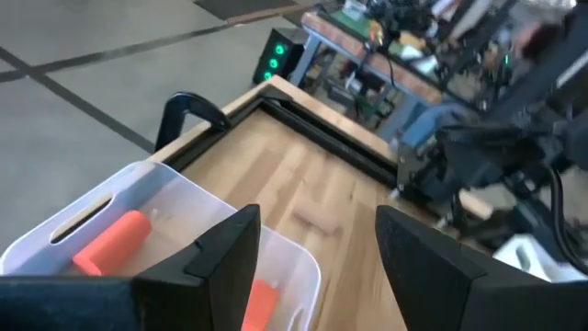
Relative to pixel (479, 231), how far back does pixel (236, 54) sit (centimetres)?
approximately 230.5 centimetres
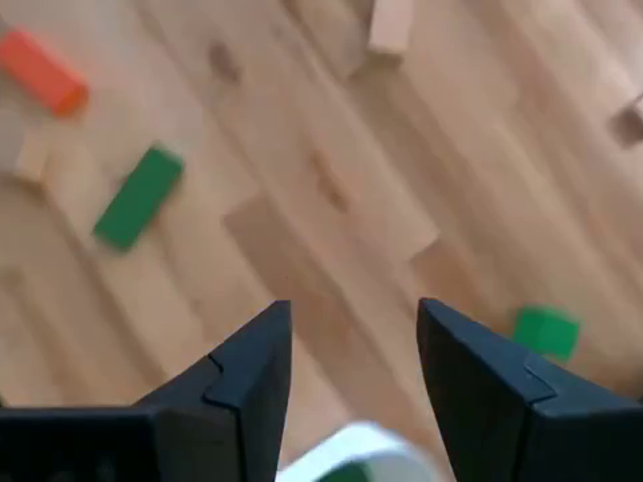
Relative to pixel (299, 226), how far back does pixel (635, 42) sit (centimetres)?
approximately 5.8 centimetres
